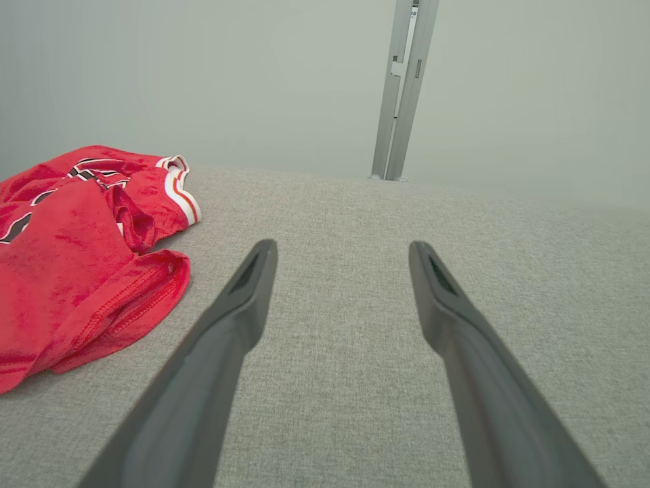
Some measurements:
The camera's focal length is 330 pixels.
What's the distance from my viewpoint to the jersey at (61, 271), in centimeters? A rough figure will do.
I'd estimate 21 centimeters.

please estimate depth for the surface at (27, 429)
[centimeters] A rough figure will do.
Somewhere near 18 centimeters.

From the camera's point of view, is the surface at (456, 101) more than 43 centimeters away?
yep

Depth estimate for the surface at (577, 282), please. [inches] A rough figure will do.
Roughly 11 inches.

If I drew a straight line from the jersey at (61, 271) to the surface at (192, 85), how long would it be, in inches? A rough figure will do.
About 24 inches, straight-line.

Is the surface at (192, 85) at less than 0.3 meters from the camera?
nope

